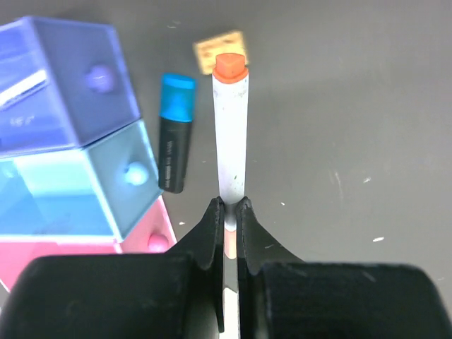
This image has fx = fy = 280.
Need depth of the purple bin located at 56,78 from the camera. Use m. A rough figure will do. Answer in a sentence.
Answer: The purple bin located at 56,78 sits 0.16 m from the camera.
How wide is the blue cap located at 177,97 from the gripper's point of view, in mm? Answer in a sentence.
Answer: For the blue cap located at 177,97, the width is 25 mm.
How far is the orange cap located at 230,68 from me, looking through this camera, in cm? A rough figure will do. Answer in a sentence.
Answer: From where the picture was taken, the orange cap located at 230,68 is about 9 cm away.
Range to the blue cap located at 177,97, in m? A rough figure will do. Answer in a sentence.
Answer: Seen from the camera, the blue cap located at 177,97 lies at a depth of 0.21 m.
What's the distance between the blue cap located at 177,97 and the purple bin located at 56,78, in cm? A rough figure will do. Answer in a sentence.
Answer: The real-world distance between the blue cap located at 177,97 and the purple bin located at 56,78 is approximately 8 cm.
